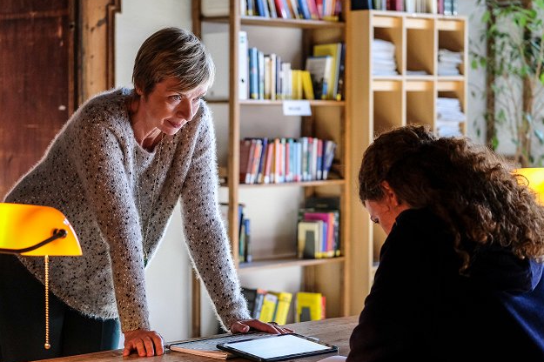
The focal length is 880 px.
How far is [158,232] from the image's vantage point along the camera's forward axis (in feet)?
8.28

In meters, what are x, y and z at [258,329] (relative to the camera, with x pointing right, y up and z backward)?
(-0.04, -0.40, -2.39)

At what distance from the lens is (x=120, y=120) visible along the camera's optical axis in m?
2.21

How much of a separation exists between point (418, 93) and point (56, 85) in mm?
2043

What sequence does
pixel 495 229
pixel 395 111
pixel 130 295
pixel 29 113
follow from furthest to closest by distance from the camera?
pixel 395 111 > pixel 29 113 > pixel 130 295 > pixel 495 229

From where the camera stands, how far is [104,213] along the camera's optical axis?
7.04ft

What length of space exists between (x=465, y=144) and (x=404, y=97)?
304cm

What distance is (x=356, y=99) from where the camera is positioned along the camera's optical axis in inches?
185

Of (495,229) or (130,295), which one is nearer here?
(495,229)

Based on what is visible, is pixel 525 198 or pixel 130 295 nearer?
pixel 525 198

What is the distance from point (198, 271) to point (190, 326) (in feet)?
7.09

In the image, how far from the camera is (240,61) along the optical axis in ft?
14.1

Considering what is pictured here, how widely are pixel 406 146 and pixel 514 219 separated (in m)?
0.26

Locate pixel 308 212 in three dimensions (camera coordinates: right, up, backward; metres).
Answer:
(0.20, -0.17, -4.79)

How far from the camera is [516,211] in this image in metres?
1.73

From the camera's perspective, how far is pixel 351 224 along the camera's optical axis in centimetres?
478

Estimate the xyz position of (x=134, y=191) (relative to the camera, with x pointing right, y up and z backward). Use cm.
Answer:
(-37, -3, -238)

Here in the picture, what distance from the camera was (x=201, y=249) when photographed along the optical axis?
96.3 inches

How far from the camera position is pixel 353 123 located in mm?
4734

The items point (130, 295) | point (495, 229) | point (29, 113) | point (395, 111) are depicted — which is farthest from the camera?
point (395, 111)

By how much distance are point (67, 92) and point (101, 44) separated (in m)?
0.27

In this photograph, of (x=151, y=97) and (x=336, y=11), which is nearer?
(x=151, y=97)

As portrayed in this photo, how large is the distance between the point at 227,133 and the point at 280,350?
94.0 inches
